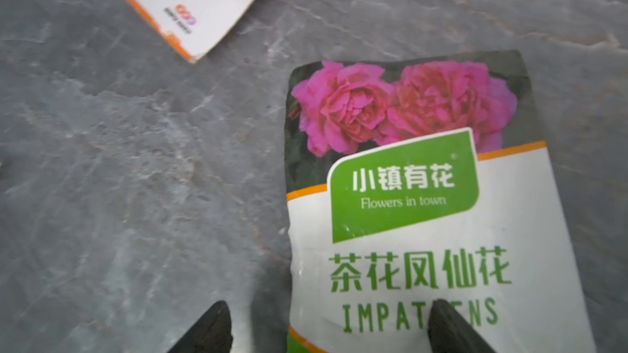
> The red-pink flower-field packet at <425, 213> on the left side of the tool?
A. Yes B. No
B.
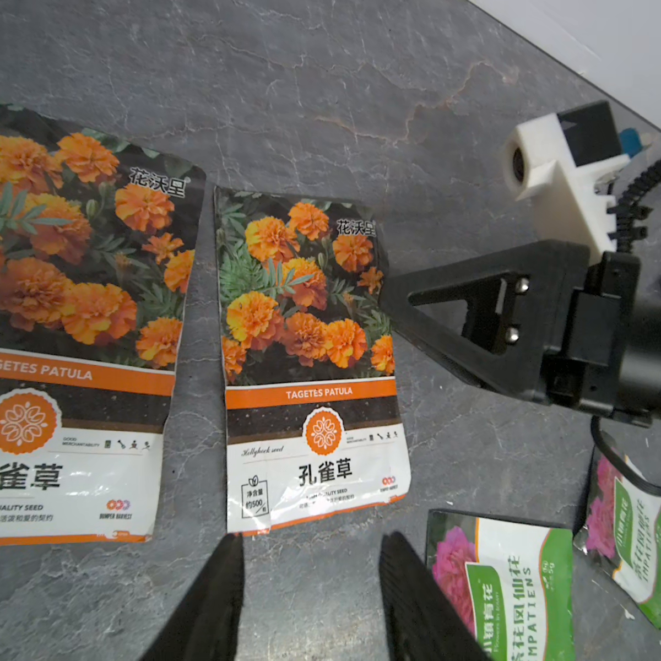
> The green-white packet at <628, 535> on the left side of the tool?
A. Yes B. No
B.
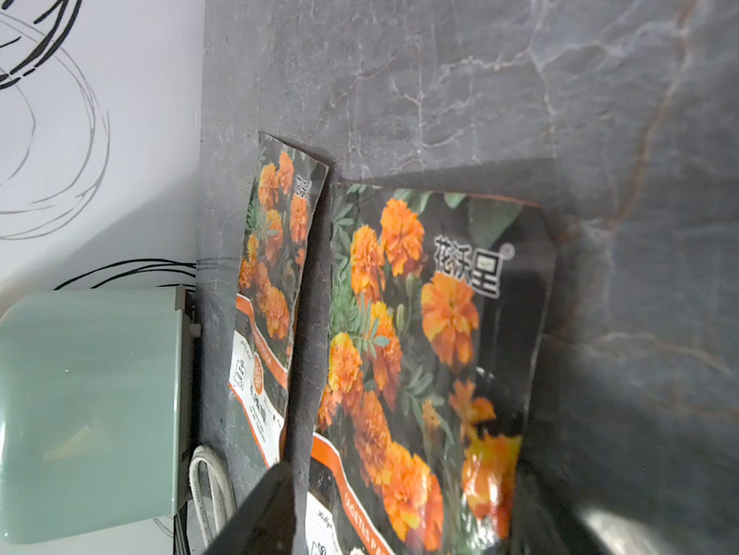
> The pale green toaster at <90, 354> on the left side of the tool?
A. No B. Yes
B.
